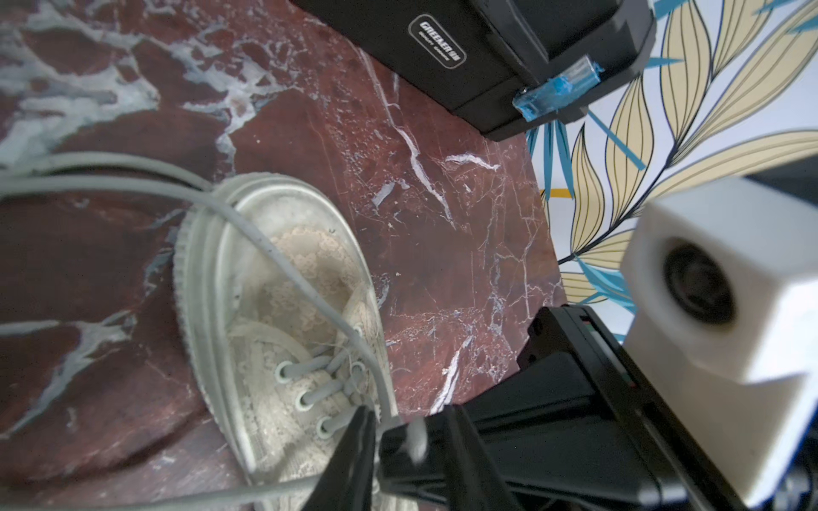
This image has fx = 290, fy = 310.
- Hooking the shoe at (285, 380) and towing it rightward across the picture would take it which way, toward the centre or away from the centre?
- toward the centre
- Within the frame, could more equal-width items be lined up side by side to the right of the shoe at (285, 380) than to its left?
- yes
